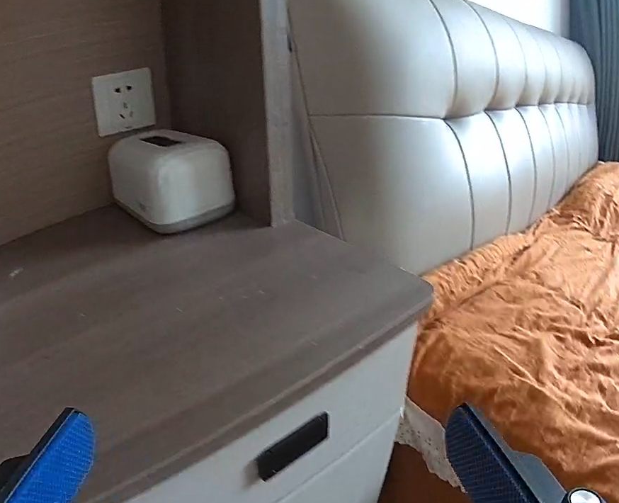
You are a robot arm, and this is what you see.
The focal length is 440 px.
Query: Can you tell how much farther the camera is from the spot at pixel column 239, row 205 than from the desk at column 164, row 338?
Result: 19.7 centimeters
Query: how far between the spot at pixel column 118, row 415 and the desk at column 164, row 338
Result: 7.9 centimeters
Query: Which lies at the greater depth: the spot at pixel column 450, row 113 or the spot at pixel column 86, row 155?
Result: the spot at pixel column 450, row 113
